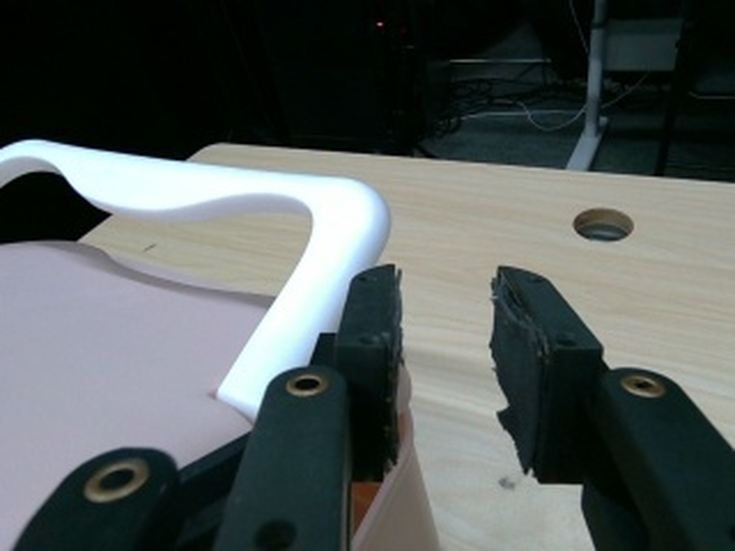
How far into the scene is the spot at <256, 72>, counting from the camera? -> 163.1 centimetres
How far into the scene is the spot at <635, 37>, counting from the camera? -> 136.8 centimetres
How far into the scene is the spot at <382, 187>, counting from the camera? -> 54.5 centimetres
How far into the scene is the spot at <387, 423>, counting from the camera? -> 7.6 centimetres
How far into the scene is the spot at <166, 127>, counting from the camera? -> 136.6 centimetres
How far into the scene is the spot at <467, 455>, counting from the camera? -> 29.5 centimetres
